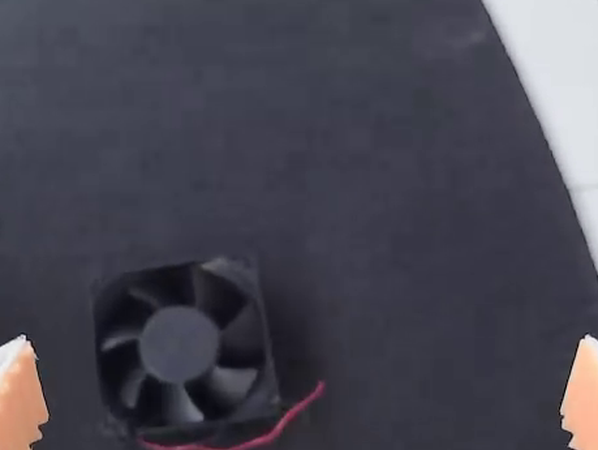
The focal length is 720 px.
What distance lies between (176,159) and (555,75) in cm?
29.1

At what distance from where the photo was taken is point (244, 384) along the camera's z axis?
35.3 cm

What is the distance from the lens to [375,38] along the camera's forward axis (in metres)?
0.512

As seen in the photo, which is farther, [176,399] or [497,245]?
[497,245]

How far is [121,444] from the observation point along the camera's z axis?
0.360 metres

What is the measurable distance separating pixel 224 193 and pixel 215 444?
0.156 meters

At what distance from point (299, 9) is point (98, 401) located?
1.059 feet

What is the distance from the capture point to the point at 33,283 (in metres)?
0.407

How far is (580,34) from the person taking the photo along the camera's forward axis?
0.536m

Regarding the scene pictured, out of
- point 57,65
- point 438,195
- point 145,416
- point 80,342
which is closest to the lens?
point 145,416

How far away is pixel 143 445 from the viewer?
0.359 m

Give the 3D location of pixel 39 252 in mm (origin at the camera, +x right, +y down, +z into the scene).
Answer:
(-160, 16, 418)

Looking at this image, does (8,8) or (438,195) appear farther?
(8,8)

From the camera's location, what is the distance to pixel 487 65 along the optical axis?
1.647 ft

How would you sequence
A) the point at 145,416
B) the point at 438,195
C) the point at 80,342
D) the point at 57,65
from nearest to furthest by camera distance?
the point at 145,416, the point at 80,342, the point at 438,195, the point at 57,65

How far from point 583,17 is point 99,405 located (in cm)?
48.3

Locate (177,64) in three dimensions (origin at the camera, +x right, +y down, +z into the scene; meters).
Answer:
(-0.086, -0.115, 0.496)

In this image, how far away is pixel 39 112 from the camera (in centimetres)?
47.4

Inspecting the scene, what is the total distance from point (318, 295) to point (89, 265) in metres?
0.137

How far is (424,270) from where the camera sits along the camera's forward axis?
415 mm

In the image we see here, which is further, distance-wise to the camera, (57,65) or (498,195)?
(57,65)

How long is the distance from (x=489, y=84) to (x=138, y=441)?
1.109 feet

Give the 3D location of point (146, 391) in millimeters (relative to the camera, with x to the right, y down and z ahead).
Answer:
(-78, 85, 352)
